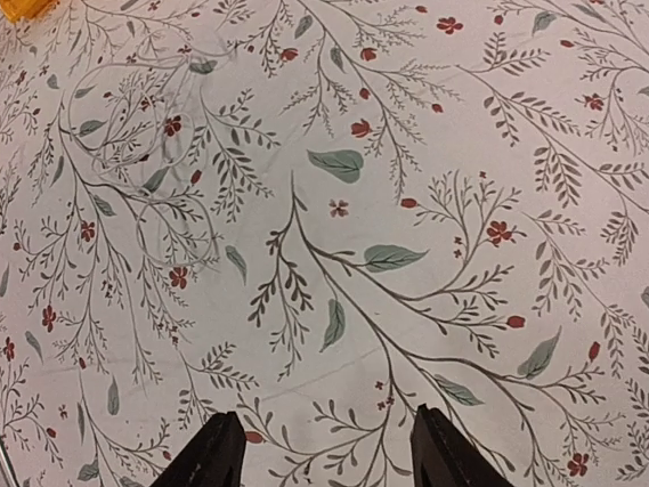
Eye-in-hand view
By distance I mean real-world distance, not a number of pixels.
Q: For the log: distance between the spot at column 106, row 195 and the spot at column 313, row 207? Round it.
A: Straight line: 15cm.
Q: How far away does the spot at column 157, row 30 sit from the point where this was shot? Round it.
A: 27cm.
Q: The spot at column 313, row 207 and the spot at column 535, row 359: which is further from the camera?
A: Farther: the spot at column 313, row 207
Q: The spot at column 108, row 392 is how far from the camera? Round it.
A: It's 21cm away.
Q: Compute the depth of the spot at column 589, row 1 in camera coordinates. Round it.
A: That's 21cm.
